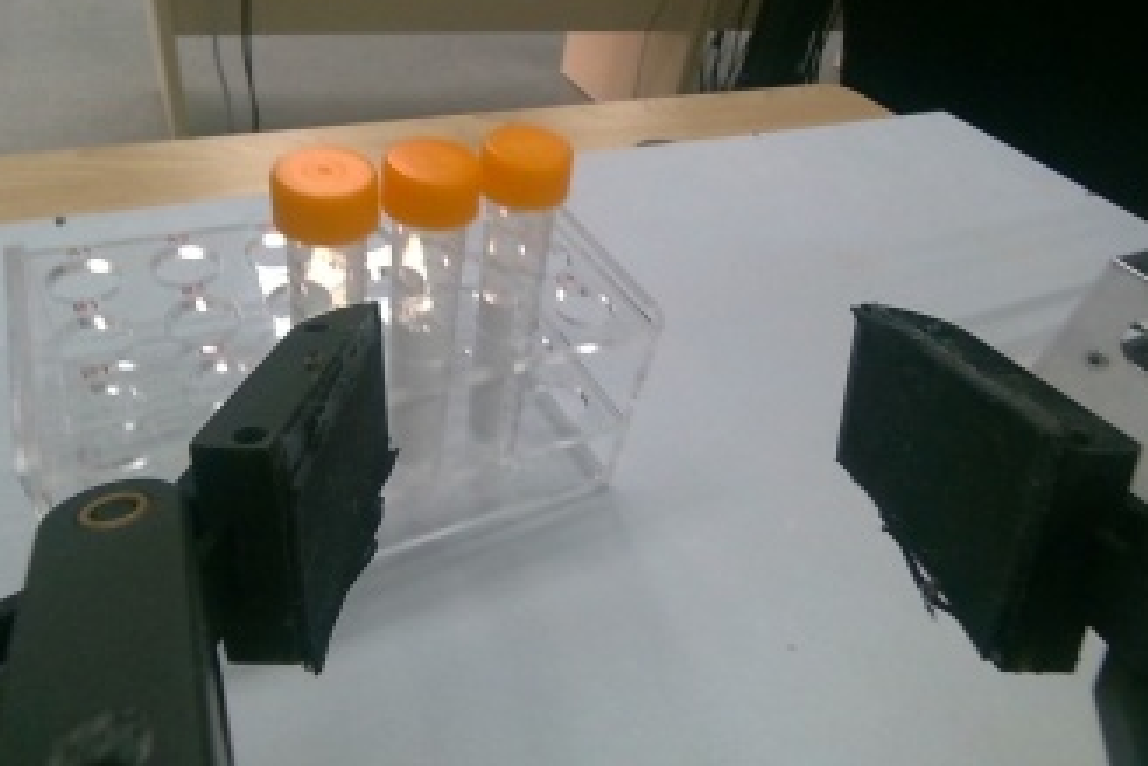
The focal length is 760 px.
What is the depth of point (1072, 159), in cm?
105.0
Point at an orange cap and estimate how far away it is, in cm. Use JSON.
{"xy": [323, 197], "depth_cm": 14.4}
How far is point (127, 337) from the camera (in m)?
0.179
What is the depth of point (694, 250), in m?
0.380
